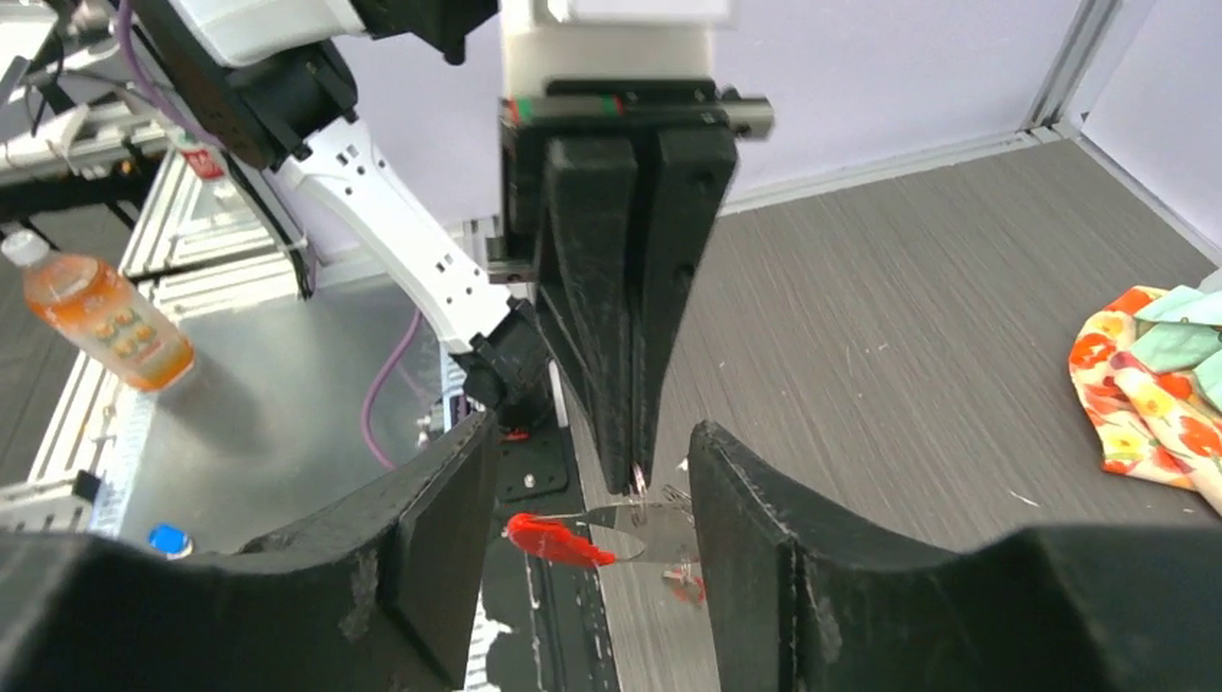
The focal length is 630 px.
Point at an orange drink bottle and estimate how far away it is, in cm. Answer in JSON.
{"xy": [101, 319], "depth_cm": 62.5}
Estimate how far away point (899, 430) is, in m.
0.583
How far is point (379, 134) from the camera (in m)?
0.718
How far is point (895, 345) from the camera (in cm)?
63.9
